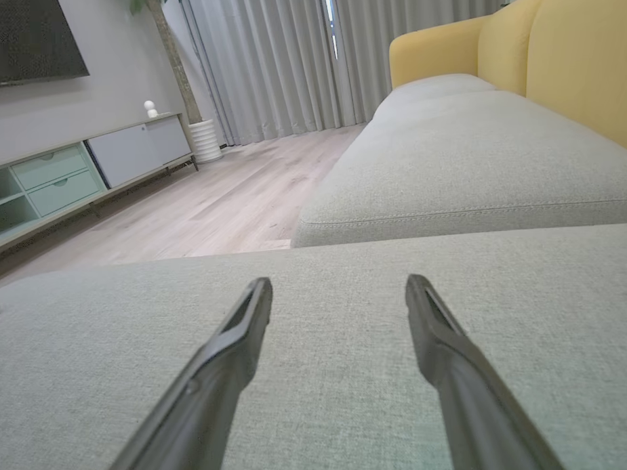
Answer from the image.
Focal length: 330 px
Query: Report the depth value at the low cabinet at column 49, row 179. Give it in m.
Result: 1.90
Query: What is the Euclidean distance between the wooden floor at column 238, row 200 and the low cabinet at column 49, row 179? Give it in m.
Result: 1.03
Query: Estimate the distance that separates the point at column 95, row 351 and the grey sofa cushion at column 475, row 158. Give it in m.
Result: 0.54
